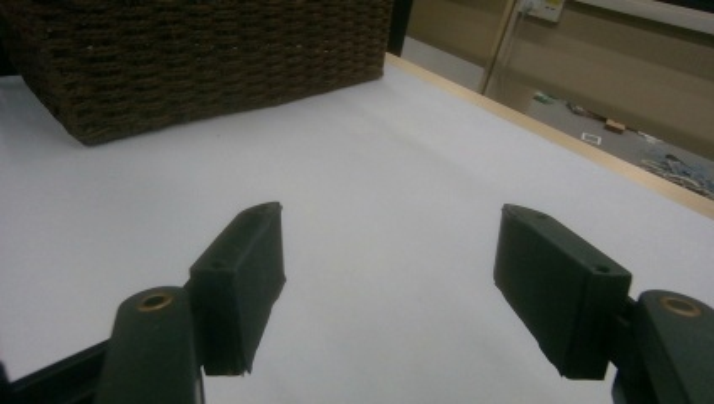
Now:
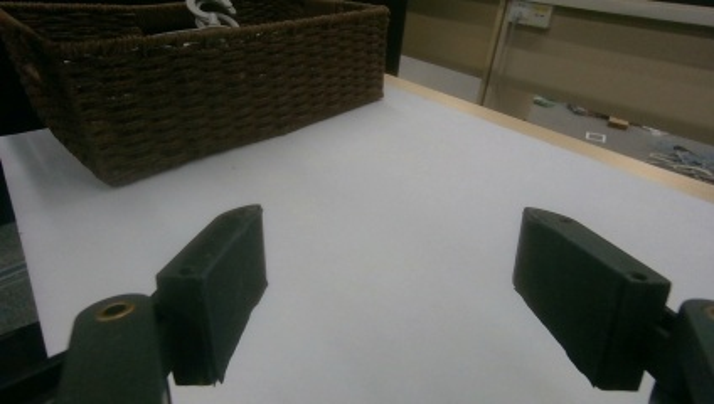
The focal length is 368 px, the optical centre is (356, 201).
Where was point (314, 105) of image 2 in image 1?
[309, 77]
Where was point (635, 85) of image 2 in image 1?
[637, 89]
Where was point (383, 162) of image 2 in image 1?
[375, 144]
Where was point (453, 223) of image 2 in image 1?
[442, 213]
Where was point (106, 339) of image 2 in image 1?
on the gripper
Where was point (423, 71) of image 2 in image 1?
[426, 55]
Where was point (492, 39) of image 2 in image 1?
[499, 28]
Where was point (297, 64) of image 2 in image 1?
[294, 32]
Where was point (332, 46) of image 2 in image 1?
[333, 16]
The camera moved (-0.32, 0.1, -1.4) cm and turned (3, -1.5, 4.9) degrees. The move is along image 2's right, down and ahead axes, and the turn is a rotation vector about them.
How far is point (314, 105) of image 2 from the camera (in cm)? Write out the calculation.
In image 1: (309, 77)
Lens distortion: small
With the camera's turn undone = (309, 77) rotated by (-3, 1.5, -4.9) degrees = (310, 102)
Parallax in x = 310 - 314 = -4 px, too small to triangulate
Estimated depth ≈ 45.2 cm
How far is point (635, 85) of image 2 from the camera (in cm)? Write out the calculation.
In image 1: (637, 89)
Lens distortion: small
With the camera's turn undone = (637, 89) rotated by (-3, 1.5, -4.9) degrees = (638, 84)
Parallax in x = 638 - 635 = 3 px, too small to triangulate
Estimated depth ≈ 118.4 cm
